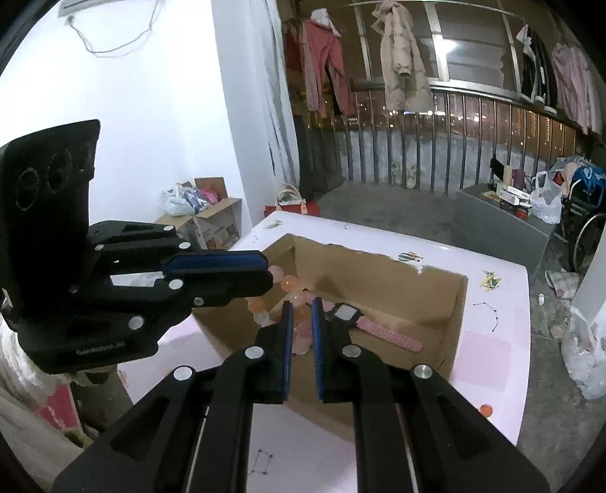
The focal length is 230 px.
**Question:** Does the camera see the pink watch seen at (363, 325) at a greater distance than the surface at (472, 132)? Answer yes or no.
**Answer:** No.

